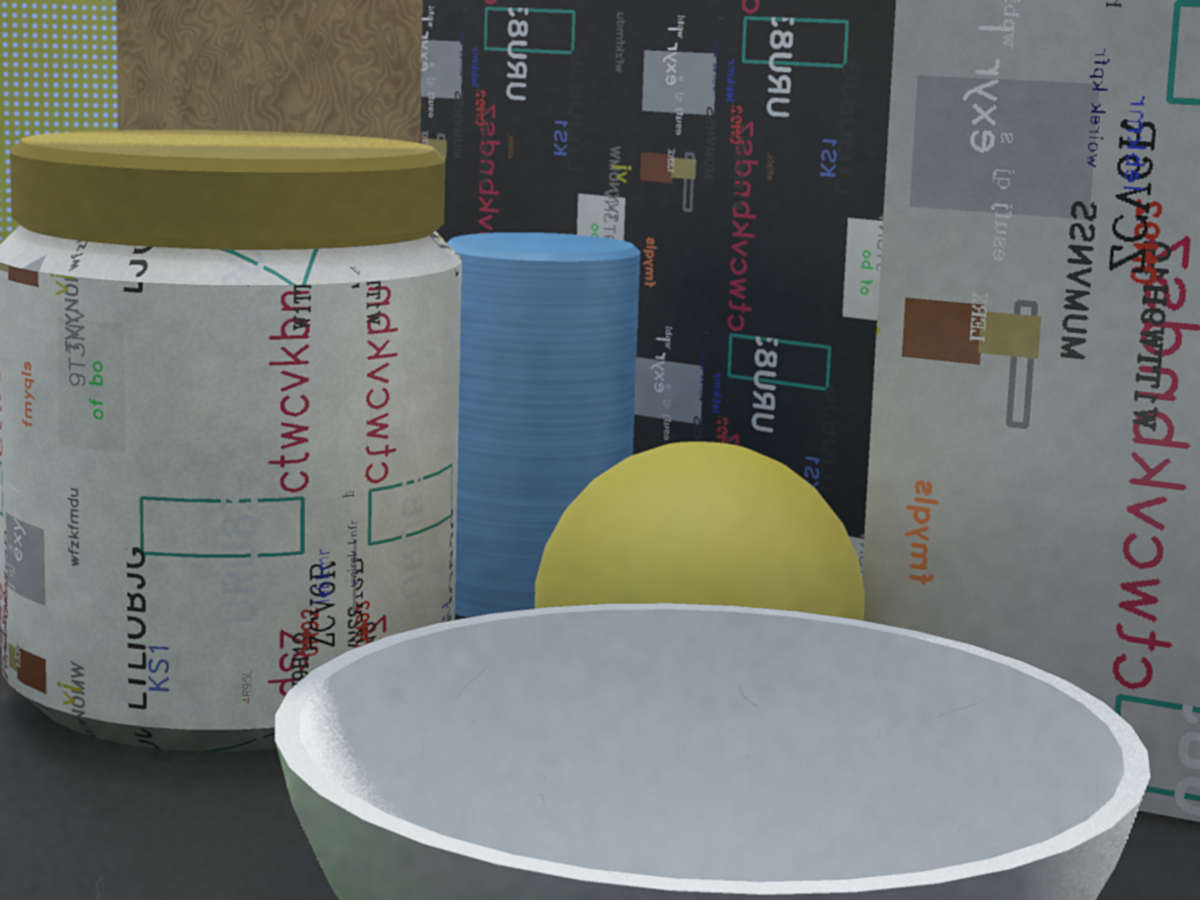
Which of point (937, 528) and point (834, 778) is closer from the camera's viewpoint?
point (834, 778)

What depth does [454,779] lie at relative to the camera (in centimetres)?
30.6

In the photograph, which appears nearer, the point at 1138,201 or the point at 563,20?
the point at 1138,201

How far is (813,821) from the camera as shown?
31.4 centimetres

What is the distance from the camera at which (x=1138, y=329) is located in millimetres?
346

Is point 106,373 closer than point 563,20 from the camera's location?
Yes

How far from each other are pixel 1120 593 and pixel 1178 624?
1.0 cm

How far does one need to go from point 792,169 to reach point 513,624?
0.610 ft

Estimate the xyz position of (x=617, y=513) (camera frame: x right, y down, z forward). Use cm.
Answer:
(0.3, 1.0, 35.2)

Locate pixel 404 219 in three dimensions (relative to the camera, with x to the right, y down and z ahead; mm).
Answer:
(-33, -39, 372)

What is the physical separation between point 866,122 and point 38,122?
2552mm

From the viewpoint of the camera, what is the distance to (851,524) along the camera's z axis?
0.479 meters

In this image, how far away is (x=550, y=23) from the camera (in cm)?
50.2

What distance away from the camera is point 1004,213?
1.155ft

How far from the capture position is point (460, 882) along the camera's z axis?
23.2 centimetres

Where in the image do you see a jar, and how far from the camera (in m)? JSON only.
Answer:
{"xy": [220, 421], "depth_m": 0.357}

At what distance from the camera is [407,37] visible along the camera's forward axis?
924mm

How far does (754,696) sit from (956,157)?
96mm
